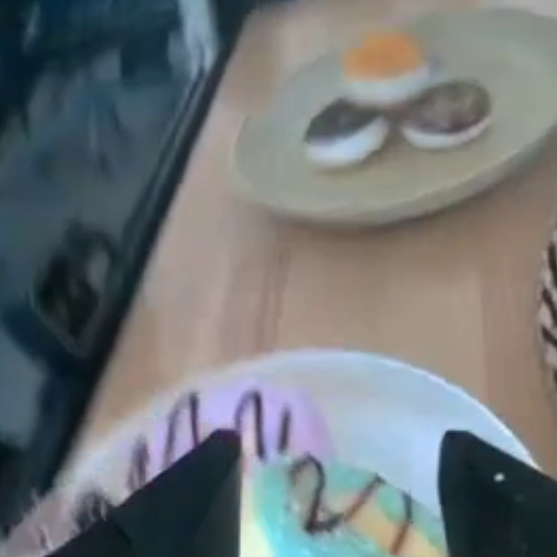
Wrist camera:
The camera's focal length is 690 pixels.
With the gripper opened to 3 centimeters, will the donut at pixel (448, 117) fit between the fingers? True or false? false
